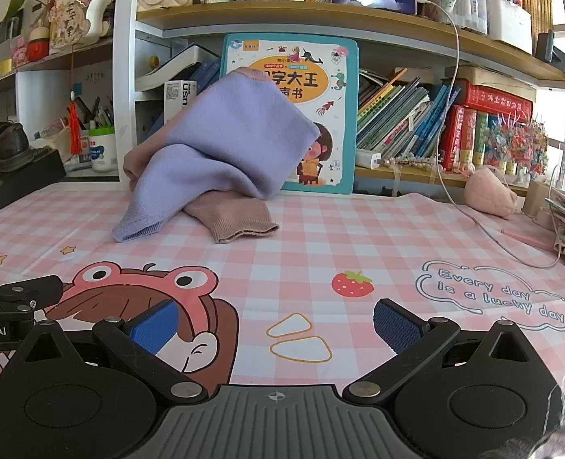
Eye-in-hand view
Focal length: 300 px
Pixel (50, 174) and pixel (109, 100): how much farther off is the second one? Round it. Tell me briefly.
Estimated 0.14m.
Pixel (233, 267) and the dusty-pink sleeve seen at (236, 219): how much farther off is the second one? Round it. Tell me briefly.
Estimated 0.08m.
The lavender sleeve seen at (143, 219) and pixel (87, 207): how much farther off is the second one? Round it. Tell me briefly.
Estimated 0.09m.
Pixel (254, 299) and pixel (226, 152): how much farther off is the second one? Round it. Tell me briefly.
Estimated 0.17m.
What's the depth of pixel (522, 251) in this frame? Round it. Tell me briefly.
Looks like 0.31m.
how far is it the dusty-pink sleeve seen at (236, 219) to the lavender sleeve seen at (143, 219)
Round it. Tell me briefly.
Around 0.11m.
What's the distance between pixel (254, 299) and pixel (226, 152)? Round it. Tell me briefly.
I get 0.24m.
